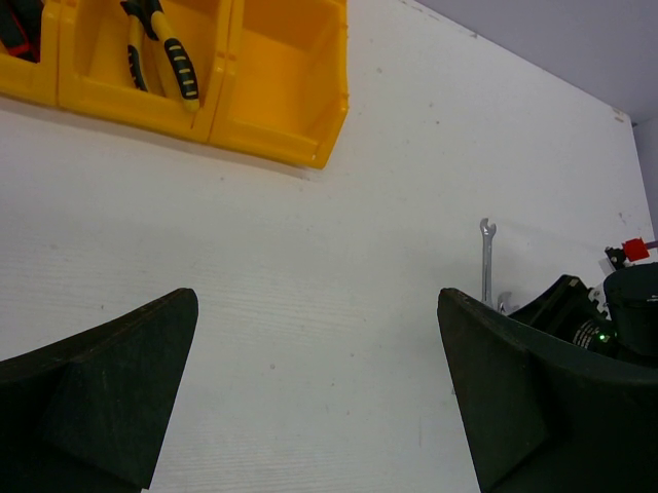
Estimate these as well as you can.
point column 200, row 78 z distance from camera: 15.9 inches
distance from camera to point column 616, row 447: 2.3 inches
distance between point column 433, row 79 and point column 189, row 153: 14.7 inches
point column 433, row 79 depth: 22.7 inches
